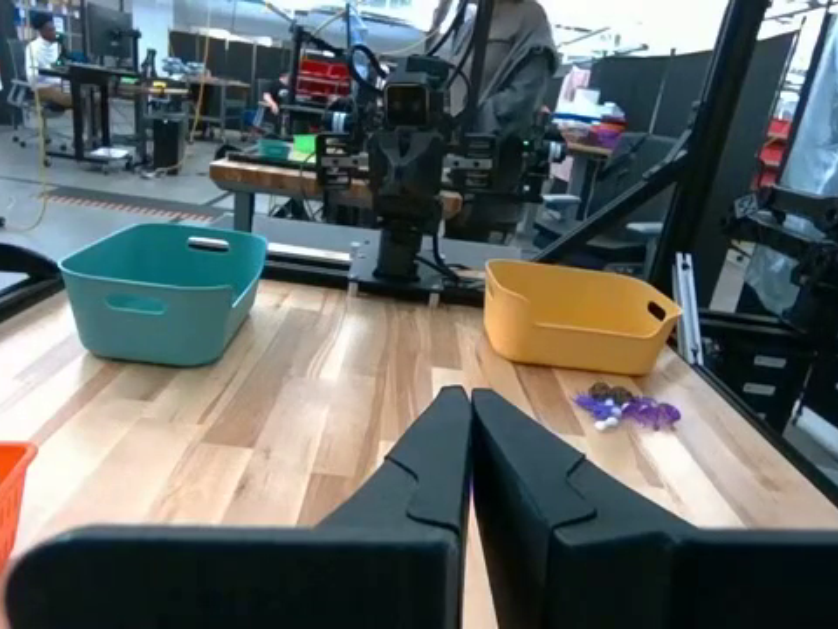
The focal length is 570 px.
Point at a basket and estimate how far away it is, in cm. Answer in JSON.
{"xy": [599, 304], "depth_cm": 72.0}
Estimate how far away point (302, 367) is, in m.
0.541
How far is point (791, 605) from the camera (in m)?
0.036
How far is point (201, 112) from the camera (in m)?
5.300
